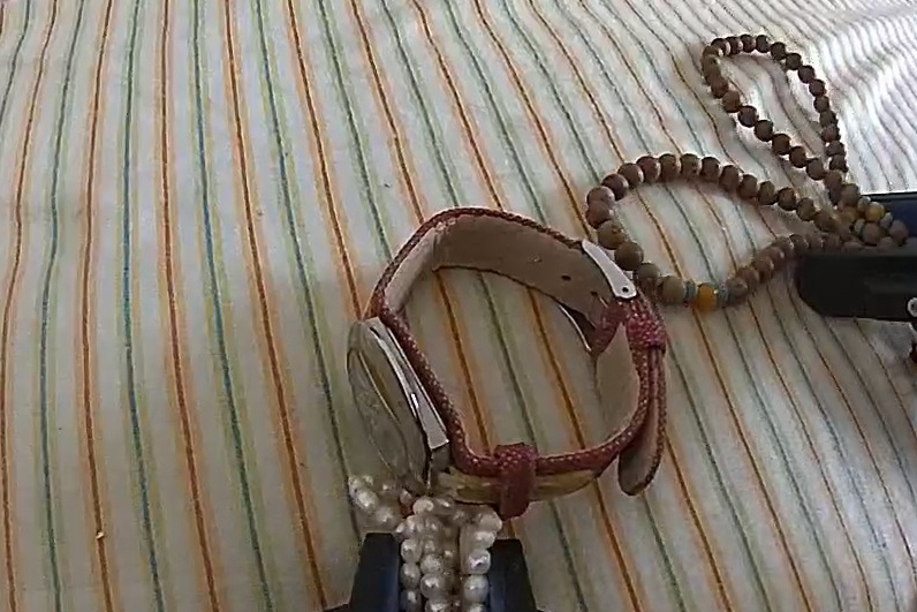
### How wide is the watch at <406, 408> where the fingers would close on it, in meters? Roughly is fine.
Approximately 0.06 m.

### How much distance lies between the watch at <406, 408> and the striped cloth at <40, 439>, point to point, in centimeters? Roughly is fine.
7 cm or so.

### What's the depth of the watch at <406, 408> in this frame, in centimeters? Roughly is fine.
The camera is 12 cm from the watch at <406, 408>.

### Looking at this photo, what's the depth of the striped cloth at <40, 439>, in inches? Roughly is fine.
5 in from the camera.

